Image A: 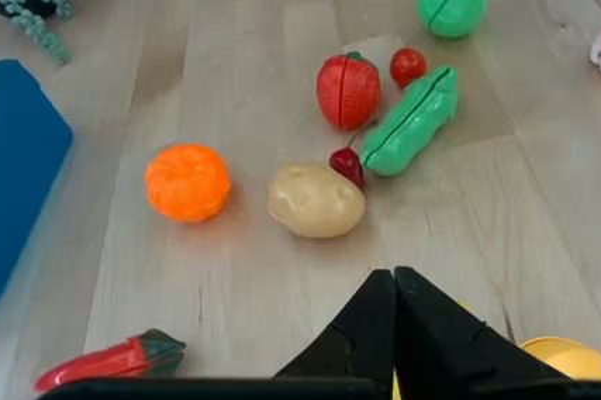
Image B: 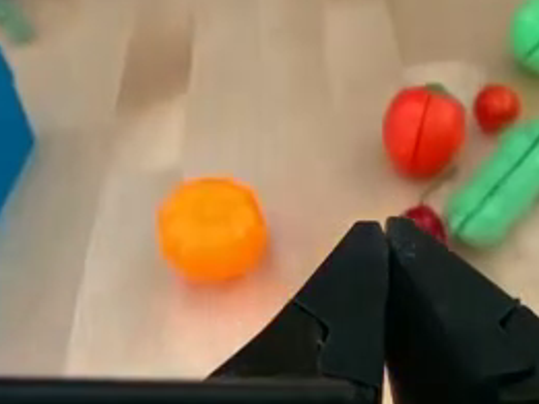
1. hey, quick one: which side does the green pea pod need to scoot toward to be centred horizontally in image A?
left
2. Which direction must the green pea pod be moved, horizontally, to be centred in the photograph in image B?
left
